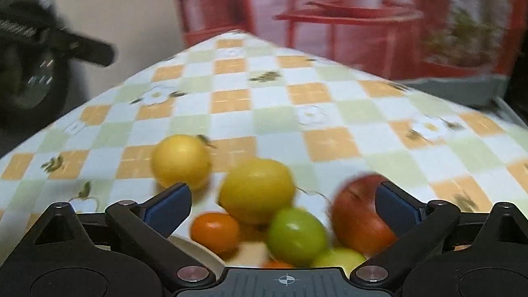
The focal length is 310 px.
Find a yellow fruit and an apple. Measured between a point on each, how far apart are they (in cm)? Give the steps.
Yellow fruit: pixel (257, 187), depth: about 22.9 cm
Apple: pixel (357, 224), depth: about 19.6 cm
Offset across the image: about 7.3 cm
Depth offset = 22.9 - 19.6 = 3.3 cm
Straight-line distance = sqrt(offset across the image^2 + depth offset^2) = sqrt(7.3^2 + 3.3^2) = 8.0 cm
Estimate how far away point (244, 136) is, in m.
0.355
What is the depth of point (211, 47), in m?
0.585
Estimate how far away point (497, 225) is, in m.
0.066
